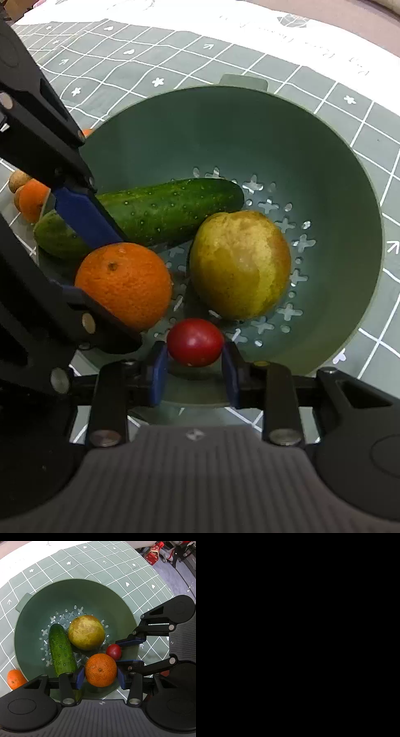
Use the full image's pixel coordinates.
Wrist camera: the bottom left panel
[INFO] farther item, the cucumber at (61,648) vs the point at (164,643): The point at (164,643)
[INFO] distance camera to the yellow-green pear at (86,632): 0.177 m
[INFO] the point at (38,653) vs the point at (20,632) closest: The point at (20,632)
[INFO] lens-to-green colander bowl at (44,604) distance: 0.175 m
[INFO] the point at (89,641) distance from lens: 0.181 m
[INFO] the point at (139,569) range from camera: 0.309 m
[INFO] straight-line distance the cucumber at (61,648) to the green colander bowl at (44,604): 0.085 m
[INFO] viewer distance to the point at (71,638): 0.184 m
